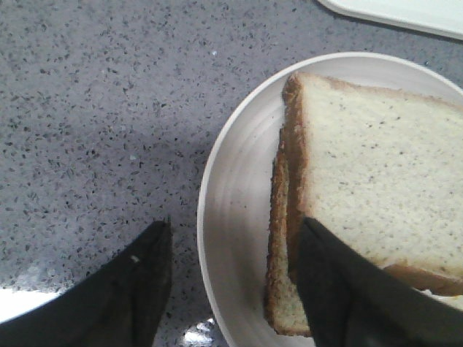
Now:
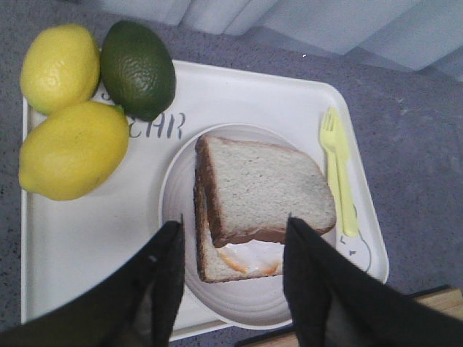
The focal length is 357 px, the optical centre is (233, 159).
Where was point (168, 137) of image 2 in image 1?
out of view
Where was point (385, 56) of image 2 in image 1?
out of view
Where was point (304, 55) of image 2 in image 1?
out of view
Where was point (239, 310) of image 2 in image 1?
out of view
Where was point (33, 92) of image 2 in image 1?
out of view
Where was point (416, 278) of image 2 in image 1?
out of view
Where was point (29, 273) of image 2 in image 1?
out of view
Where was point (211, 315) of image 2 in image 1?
out of view
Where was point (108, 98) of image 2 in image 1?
out of view
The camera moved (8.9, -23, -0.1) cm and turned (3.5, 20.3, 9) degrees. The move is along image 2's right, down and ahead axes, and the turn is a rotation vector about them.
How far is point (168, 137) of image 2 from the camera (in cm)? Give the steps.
Same point in image 1: out of view, so can't triangulate
Depth by eye ≈ 35.5 cm
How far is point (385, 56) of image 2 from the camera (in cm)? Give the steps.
Same point in image 1: out of view, so can't triangulate
Depth by eye ≈ 59.1 cm
